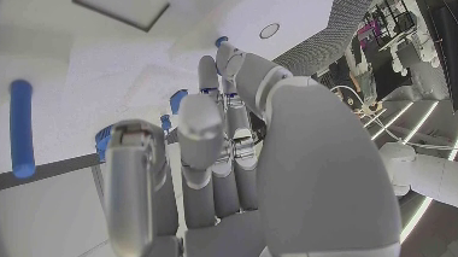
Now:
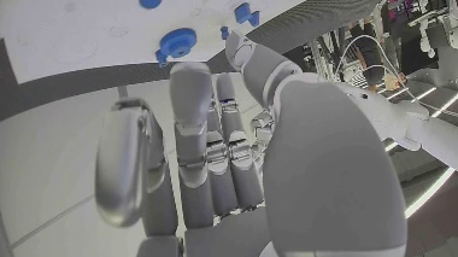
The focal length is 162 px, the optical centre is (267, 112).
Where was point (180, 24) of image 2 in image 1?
[111, 120]
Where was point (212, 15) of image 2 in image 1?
[145, 107]
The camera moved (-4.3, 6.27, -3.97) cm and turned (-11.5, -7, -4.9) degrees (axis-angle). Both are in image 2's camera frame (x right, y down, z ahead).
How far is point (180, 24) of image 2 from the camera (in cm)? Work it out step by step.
Same point in image 1: (111, 120)
Lens distortion: too large to triangulate
Depth by eye ≈ 20.0 cm
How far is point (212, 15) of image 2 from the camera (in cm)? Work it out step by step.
Same point in image 1: (145, 107)
Lens distortion: too large to triangulate
Depth by eye ≈ 21.5 cm
